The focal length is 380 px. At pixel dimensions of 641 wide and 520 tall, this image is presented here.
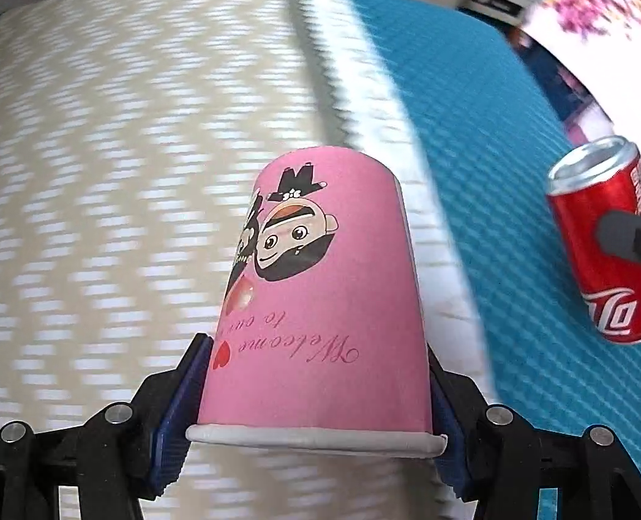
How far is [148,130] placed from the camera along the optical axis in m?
0.187

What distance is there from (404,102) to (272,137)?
100 mm

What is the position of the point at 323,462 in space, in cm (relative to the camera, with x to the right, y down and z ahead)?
(0.2, 8.8, 14.6)

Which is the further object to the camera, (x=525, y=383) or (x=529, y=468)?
(x=525, y=383)

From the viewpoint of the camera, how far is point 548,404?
0.589 feet

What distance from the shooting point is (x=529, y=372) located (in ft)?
0.605

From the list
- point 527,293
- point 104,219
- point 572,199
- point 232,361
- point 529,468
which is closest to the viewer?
point 529,468

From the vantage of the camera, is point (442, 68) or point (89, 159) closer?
point (89, 159)

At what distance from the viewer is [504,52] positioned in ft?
1.024

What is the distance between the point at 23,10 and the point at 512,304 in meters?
0.460

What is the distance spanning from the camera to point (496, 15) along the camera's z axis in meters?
1.131

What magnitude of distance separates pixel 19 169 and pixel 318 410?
0.689 ft

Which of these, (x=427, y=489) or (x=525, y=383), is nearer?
(x=427, y=489)

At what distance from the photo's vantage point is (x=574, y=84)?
532 millimetres

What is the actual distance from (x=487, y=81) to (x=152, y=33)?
10.78 inches

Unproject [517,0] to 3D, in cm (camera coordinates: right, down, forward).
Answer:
(77.9, -99.4, 105.9)

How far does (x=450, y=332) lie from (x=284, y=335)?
130mm

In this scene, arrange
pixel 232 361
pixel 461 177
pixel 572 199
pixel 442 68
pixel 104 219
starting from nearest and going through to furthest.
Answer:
pixel 232 361 → pixel 572 199 → pixel 104 219 → pixel 461 177 → pixel 442 68

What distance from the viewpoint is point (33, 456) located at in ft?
0.179

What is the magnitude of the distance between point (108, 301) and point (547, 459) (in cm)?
17.2

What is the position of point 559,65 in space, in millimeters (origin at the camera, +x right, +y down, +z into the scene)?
(475, -377, 560)

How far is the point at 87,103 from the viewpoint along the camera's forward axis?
0.185m

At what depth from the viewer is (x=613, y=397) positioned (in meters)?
0.192
